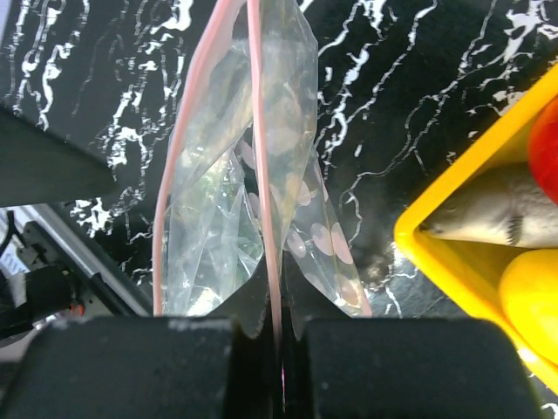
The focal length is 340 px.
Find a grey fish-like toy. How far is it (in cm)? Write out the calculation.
Pixel: (499, 209)
Edges: (488, 242), (494, 168)
Size in pixels = sqrt((494 - 488)**2 + (242 - 168)**2) = 74 px
Real size ~ 5.1 cm
Depth = focal length * real size / size in pixels = 340 * 5.1 / 74 = 23.4 cm
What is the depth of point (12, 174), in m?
0.129
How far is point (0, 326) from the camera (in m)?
0.352
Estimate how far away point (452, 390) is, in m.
0.030
